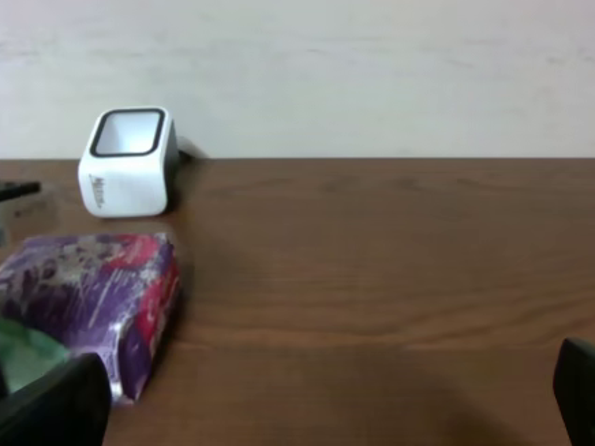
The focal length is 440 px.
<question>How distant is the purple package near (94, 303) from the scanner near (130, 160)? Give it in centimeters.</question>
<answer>21.8 centimeters</answer>
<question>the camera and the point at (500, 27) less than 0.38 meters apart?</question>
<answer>no</answer>
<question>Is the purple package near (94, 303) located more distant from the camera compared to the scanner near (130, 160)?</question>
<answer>no</answer>
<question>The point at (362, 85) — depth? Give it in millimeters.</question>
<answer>560 millimeters</answer>
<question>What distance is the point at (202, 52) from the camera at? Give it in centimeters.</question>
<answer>55.4 centimeters</answer>
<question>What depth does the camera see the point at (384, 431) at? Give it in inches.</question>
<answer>10.2 inches</answer>
